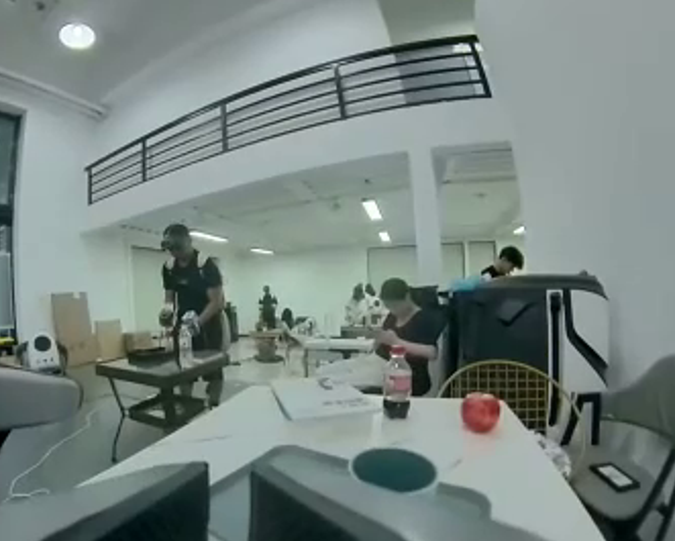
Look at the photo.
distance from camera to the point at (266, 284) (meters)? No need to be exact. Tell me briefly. The camera sees the point at (266, 284) at a depth of 6.54 meters.
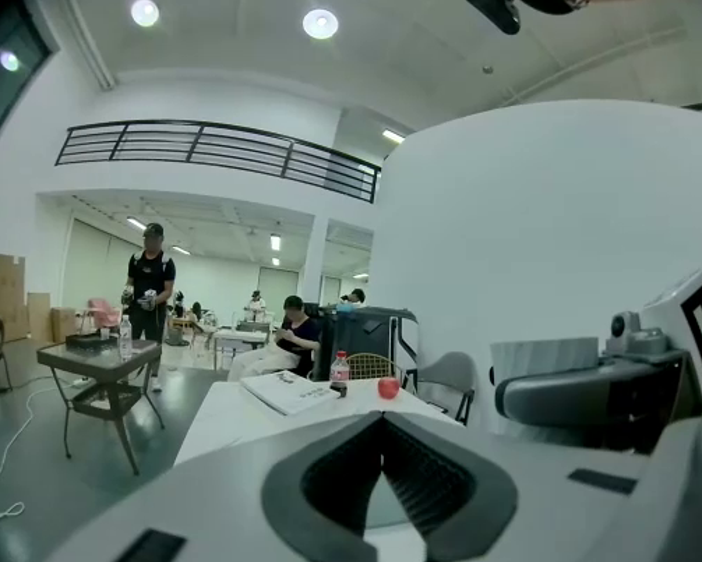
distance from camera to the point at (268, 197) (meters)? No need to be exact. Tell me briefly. The camera sees the point at (268, 197) at a depth of 2.90 meters.
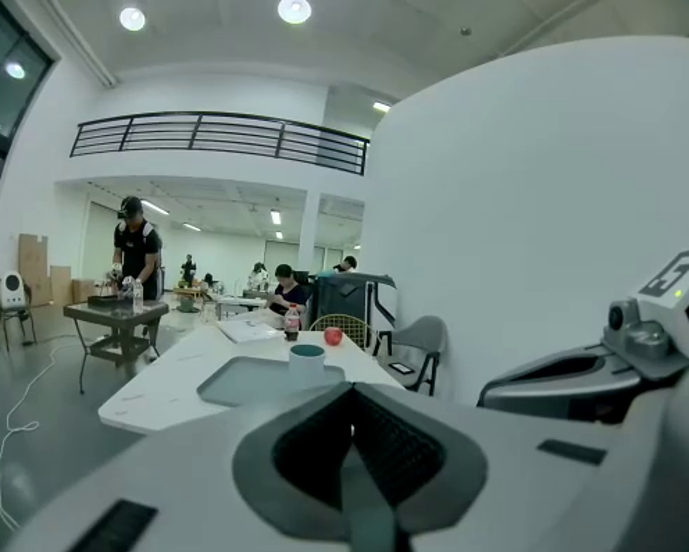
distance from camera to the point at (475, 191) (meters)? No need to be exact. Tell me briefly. The camera sees the point at (475, 191) at a depth of 1.28 meters.
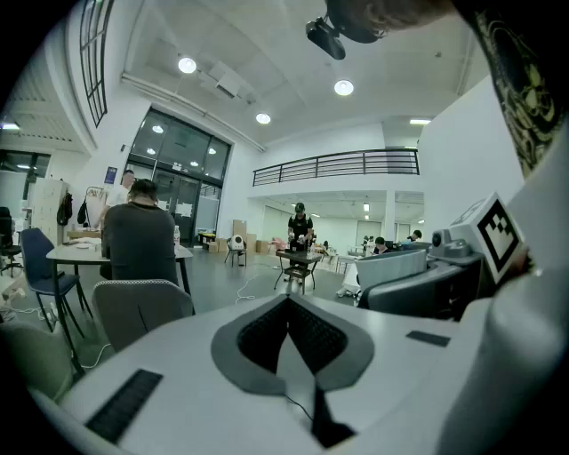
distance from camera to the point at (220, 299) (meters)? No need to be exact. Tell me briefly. The camera sees the point at (220, 299) at a depth of 1.62 meters.
